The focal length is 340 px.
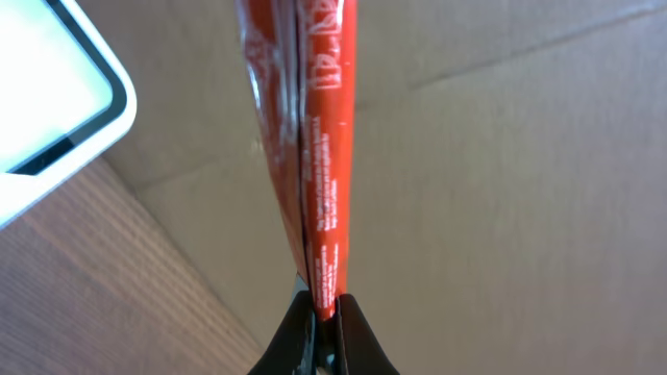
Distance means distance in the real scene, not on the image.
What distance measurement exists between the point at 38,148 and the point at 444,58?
0.709ft

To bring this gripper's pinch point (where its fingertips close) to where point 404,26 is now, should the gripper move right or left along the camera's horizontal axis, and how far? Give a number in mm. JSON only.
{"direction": "right", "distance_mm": 46}

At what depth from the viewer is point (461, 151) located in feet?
0.833

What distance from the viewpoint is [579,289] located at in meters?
0.327

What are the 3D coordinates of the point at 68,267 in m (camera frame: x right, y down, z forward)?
(-0.153, 0.047, 0.196)

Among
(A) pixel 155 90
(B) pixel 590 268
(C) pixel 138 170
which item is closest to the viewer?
(A) pixel 155 90

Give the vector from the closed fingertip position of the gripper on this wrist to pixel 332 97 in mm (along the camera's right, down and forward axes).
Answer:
(1, -53, -27)

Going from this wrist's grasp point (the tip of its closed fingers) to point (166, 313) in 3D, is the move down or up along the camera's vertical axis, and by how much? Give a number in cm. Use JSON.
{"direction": "down", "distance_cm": 6.2}

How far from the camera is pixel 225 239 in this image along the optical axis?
296mm

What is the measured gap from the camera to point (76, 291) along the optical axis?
0.196 meters

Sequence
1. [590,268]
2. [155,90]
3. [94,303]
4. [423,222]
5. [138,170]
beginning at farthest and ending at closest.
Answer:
[590,268]
[423,222]
[138,170]
[155,90]
[94,303]

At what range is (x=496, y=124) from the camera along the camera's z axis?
242mm

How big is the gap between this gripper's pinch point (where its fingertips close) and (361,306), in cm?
26.2

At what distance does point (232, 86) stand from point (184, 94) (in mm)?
33

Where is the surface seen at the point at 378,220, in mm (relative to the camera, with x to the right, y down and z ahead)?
(41, 29, 287)

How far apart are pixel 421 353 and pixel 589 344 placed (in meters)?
0.184

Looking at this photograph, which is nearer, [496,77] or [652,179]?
[496,77]

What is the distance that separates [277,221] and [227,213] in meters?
0.042

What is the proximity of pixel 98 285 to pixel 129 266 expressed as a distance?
0.089 ft

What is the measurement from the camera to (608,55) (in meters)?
0.217

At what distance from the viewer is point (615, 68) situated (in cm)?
22.1

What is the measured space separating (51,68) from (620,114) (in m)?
0.333

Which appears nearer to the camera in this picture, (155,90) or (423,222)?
(155,90)

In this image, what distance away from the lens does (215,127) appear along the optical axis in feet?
0.798

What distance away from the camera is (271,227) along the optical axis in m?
0.291

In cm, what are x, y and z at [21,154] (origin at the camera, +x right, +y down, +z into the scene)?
(-11.2, -1.1, 12.2)

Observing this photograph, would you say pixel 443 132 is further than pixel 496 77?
Yes
